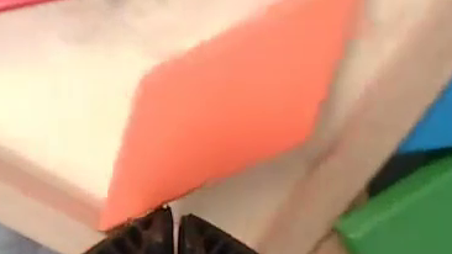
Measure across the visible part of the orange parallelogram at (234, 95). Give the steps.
True size ~ 2.7 cm
Edge pixels: (206, 42), (267, 156)
Apparent size = sqrt((267 - 206)**2 + (156 - 42)**2) = 129 px
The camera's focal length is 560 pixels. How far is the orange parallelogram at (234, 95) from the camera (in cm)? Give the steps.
Distance = focal length * true size / apparent size = 560 * 2.7 / 129 = 11.7 cm
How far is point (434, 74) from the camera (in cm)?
11.3
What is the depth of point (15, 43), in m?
0.12
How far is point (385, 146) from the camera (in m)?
0.12
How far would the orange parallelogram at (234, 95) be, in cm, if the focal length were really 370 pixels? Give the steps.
Distance = focal length * true size / apparent size = 370 * 2.7 / 129 = 7.7 cm
